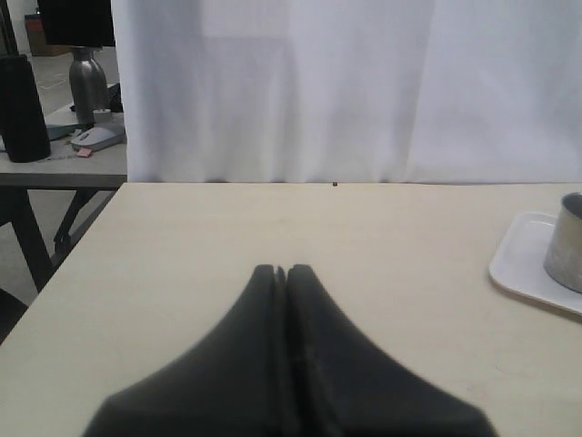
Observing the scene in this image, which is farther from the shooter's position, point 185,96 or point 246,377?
point 185,96

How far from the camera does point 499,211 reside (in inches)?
23.82

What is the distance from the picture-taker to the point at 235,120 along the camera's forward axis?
0.63 metres

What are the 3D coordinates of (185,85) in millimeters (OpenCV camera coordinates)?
(-140, -152, 608)

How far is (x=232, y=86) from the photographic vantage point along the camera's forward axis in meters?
0.61

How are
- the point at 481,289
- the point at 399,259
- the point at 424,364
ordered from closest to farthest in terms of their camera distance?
1. the point at 424,364
2. the point at 481,289
3. the point at 399,259

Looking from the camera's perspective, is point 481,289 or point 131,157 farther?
point 131,157

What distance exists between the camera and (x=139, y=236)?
0.54 meters

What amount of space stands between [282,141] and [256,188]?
3.12 inches

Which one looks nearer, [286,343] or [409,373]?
[409,373]

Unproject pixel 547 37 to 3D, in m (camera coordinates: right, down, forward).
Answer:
(0.337, -0.208, 0.589)

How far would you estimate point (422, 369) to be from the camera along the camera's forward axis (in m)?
0.36

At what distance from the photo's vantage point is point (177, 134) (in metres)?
0.64

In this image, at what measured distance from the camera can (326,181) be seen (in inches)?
26.79

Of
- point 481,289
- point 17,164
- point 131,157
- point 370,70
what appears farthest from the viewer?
point 17,164

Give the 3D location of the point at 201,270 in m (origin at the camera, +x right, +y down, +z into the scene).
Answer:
(-0.093, 0.077, 0.476)

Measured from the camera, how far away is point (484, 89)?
2.030 ft

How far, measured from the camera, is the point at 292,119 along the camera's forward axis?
0.63 meters

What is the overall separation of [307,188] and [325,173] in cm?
3.7

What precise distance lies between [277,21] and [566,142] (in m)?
0.45

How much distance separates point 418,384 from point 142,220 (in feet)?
1.79

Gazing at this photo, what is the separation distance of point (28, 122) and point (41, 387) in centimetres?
53.7

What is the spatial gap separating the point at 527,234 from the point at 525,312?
15.9cm
